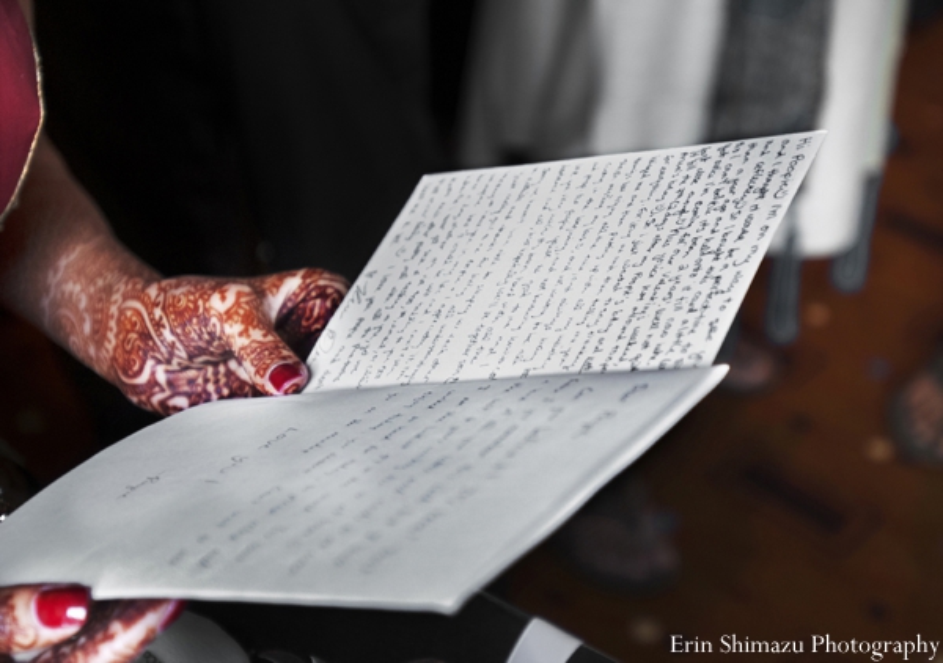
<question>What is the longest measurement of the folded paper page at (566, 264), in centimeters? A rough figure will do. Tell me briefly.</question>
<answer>Maybe 19 centimetres.</answer>
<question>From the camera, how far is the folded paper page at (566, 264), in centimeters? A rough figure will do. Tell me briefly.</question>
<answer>That's 45 centimetres.</answer>
